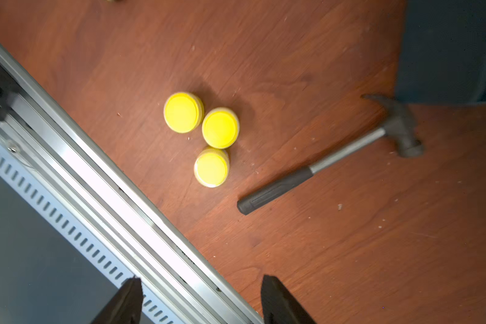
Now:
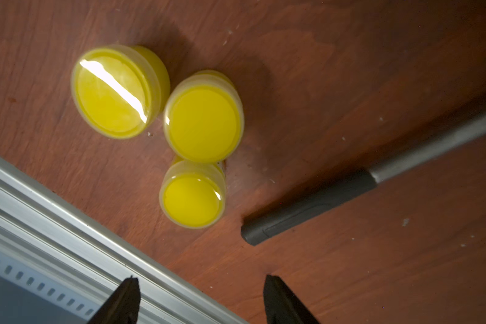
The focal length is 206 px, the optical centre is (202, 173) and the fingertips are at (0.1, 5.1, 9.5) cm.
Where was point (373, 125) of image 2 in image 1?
[309, 142]
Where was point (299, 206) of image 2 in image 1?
[271, 185]
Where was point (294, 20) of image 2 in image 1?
[265, 88]
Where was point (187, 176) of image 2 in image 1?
[209, 155]
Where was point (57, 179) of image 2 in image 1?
[128, 162]
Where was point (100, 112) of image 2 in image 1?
[173, 120]
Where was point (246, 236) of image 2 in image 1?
[240, 206]
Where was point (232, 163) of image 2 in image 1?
[234, 159]
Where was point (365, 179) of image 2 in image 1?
[307, 170]
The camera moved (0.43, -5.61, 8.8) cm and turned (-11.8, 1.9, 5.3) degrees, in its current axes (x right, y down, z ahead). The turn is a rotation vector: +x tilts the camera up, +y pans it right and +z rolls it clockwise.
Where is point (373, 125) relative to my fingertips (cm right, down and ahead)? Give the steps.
Match in image 1: (309, 142)
Lens distortion: small
With the camera's turn undone = (309, 142) rotated by (11.8, -1.9, -5.3) degrees = (301, 87)
Parallax in x = 301 - 373 = -72 px
Pixels from centre = 301 - 202 = 99 px
Depth = (focal length * move right - pixels from centre * move ahead) / parallax = (206 * 0.43 - 99 * 8.8) / (-72) = (88.58 - 871.2) / (-72) = -782.62 / (-72) = 10.9 cm
Right of the camera ≈ 9.1 cm
Down from the camera ≈ -2.3 cm
From the fingertips = (right, down, depth) - fingertips = (9.1, -2.3, 10.9) - (0.1, 5.1, 9.5) = (9.0, -7.4, 1.4) cm
Is that point where the fingertips would close? no
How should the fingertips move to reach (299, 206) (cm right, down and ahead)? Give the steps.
Match in image 1: (271, 185)
Lens distortion: small
With the camera's turn undone = (271, 185) rotated by (11.8, -1.9, -5.3) degrees = (263, 136)
Parallax in y = 136 - 206 = -70 px
Pixels from centre = 136 - 173 = -37 px
Depth = (focal length * move down - pixels from centre * move ahead) / parallax = (206 * (-5.61) - (-37) * 8.8) / (-70) = (-1155.66 - (-325.6)) / (-70) = -830.06 / (-70) = 11.9 cm
Right of the camera = (x - centre x) * depth / focal length = (299 - 202) * 11.9 / 206 = 5.6 cm
Down from the camera = (y - centre y) * depth / focal length = (206 - 173) * 11.9 / 206 = 1.9 cm
From the fingertips = (right, down, depth) - fingertips = (5.6, 1.9, 11.9) - (0.1, 5.1, 9.5) = (5.5, -3.2, 2.4) cm
Is that point where the fingertips would close? no
